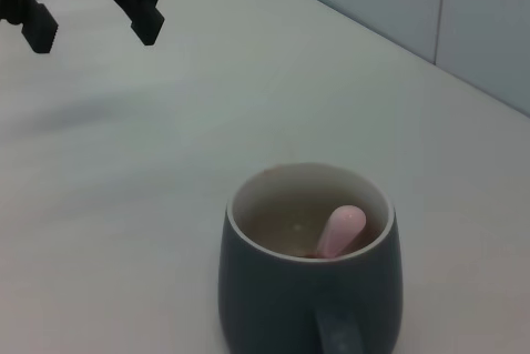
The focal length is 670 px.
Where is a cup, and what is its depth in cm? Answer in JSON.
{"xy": [312, 276], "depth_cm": 28.7}
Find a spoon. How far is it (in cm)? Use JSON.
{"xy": [340, 231], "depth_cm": 28.3}
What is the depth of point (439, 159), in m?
0.510
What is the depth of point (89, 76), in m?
0.653
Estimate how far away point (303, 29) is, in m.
0.743
